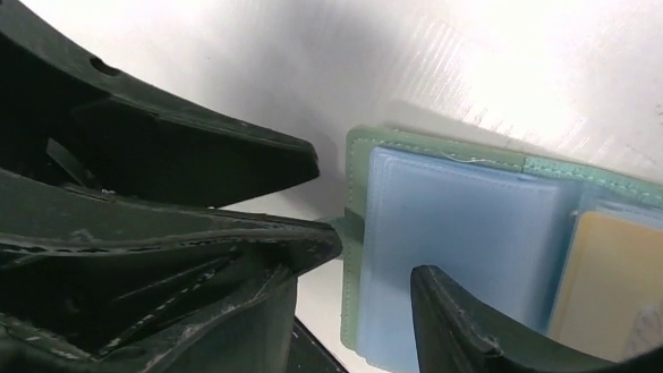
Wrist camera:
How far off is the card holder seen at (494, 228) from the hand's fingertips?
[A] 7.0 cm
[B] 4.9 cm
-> B
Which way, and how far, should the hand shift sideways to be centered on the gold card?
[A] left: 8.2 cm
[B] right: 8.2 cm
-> B
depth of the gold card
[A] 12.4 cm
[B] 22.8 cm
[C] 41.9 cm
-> A
